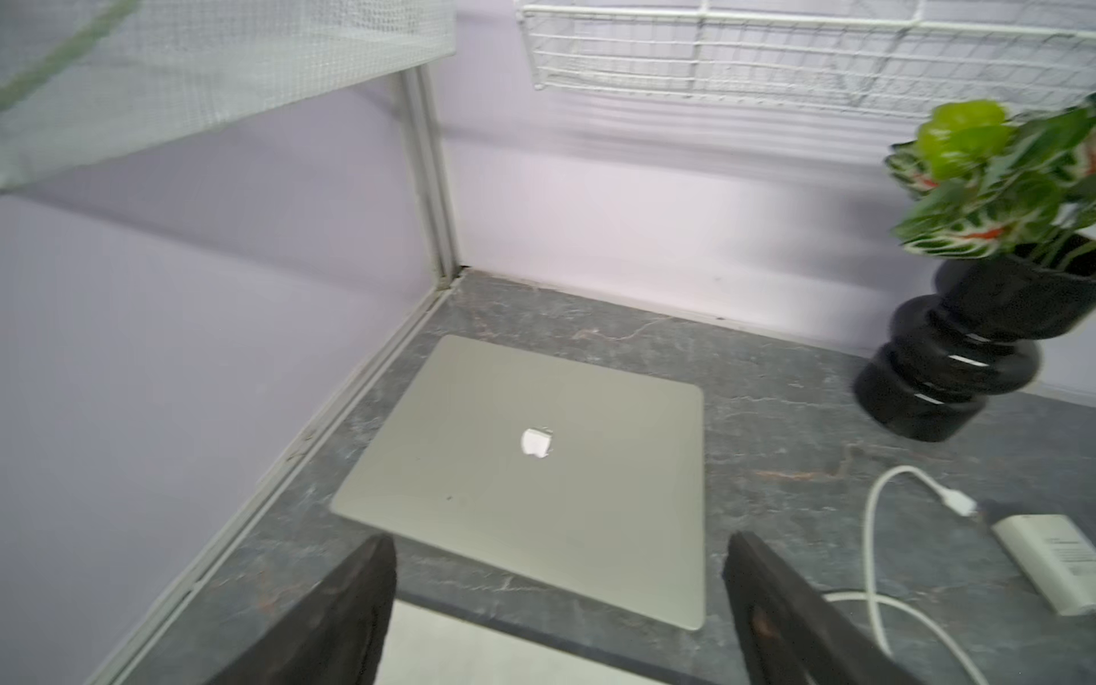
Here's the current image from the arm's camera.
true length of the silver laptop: 0.303 m
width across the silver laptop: 0.208 m
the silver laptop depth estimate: 0.352 m
